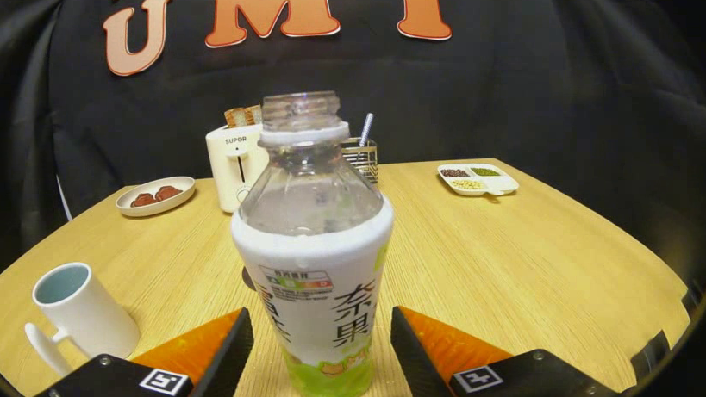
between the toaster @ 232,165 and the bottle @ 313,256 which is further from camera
The toaster

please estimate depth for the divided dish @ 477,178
20.8 inches

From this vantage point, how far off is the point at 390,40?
23.5 inches

